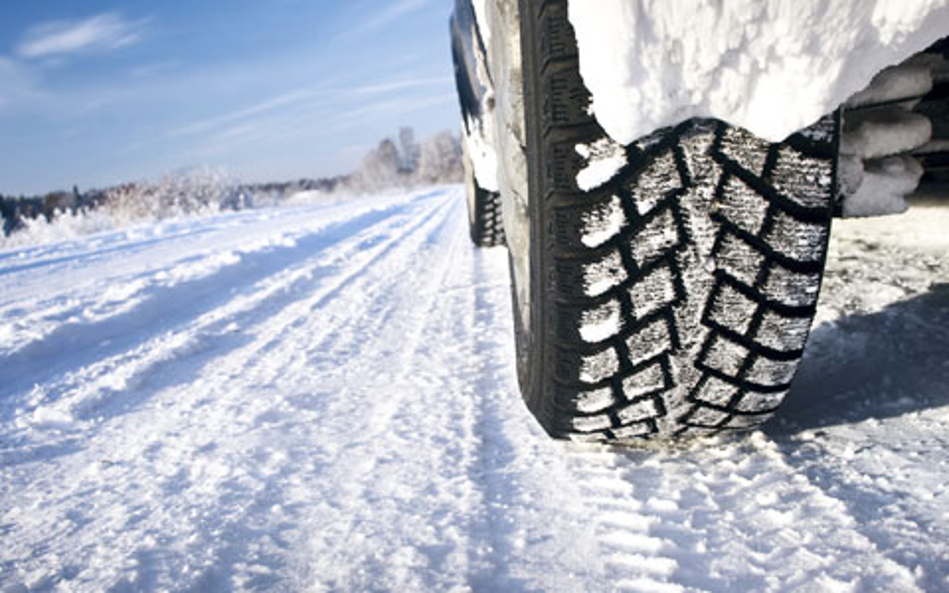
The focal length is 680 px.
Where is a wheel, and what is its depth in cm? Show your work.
Location: (483, 210)
Endpoints: (465, 151), (493, 246)
Span in pixels = √((493 − 465)² + (246 − 151)²) = 99 px
Actual span ≈ 50.0 cm
Distance = focal length × actual span / span in pixels = 680 × 50.0 / 99 = 343.4 cm
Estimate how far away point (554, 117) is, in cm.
117.3
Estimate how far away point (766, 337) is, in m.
1.22
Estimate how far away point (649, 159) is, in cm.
116.2
